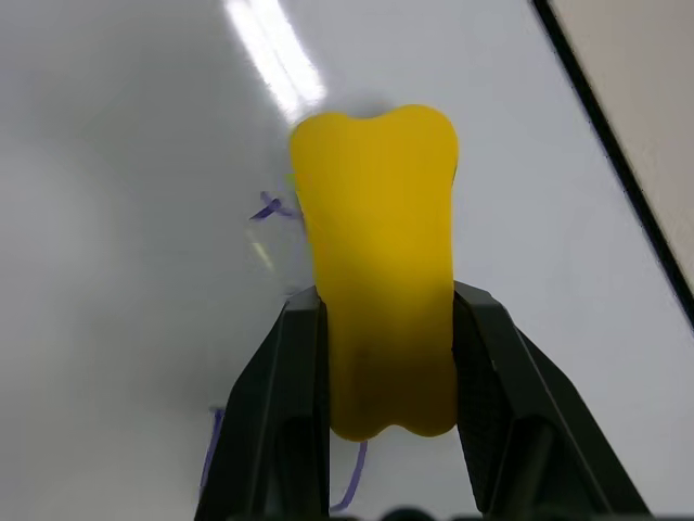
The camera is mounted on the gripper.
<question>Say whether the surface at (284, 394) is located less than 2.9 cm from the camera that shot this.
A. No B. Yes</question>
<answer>A.</answer>
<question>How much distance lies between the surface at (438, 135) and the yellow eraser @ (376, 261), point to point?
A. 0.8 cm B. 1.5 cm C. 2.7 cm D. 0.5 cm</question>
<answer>C.</answer>
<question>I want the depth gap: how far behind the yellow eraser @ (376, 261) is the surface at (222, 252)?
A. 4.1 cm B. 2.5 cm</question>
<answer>B.</answer>
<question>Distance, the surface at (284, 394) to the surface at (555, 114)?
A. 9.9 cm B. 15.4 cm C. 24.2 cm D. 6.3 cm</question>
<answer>A.</answer>
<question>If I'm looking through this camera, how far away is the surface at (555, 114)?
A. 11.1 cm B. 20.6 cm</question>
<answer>A.</answer>
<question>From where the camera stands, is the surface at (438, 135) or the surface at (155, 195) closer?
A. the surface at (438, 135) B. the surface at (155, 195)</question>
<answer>A.</answer>
